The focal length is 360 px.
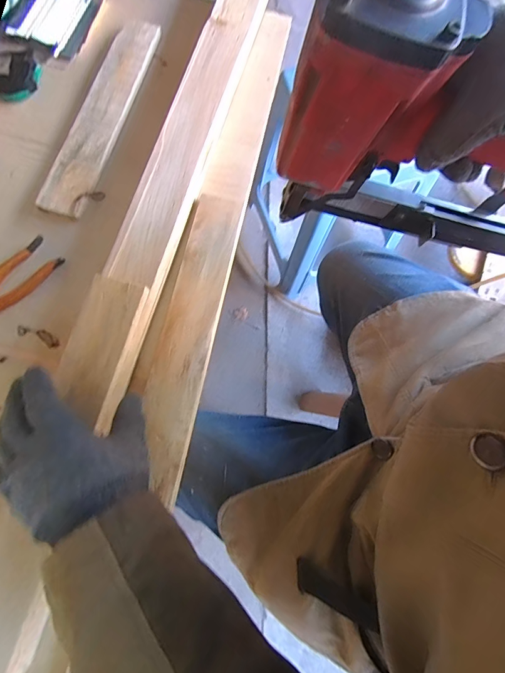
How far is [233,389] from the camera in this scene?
101.9 cm

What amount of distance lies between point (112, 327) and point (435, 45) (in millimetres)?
359

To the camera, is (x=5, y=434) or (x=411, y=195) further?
(x=411, y=195)

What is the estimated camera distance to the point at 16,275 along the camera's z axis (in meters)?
0.46

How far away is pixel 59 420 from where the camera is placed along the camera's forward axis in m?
0.29

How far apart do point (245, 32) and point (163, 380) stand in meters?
0.52

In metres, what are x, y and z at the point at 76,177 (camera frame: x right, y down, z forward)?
(-0.238, -0.215, 0.489)

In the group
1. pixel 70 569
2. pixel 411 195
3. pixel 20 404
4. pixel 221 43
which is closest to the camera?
pixel 70 569

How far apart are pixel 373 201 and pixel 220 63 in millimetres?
338

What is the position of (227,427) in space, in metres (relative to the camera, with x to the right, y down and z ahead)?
(-0.036, 0.132, 0.527)

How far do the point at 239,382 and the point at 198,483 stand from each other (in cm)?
54.1

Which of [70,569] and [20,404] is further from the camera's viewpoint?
[20,404]

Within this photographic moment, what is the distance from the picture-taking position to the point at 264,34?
0.59 meters

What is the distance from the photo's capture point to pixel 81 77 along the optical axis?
0.53 m

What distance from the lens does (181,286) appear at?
0.46m

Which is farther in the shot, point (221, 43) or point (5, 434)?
point (221, 43)

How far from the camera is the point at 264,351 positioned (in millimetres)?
1066

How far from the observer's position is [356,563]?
352 millimetres

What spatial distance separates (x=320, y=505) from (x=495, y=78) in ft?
1.27

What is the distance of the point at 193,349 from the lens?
43.7 cm

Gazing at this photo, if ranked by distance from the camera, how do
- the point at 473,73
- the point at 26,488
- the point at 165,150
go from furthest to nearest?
the point at 165,150, the point at 26,488, the point at 473,73

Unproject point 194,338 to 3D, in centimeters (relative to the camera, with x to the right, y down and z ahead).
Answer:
(-7.0, 0.3, 44.0)

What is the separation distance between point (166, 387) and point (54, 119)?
42.6 centimetres
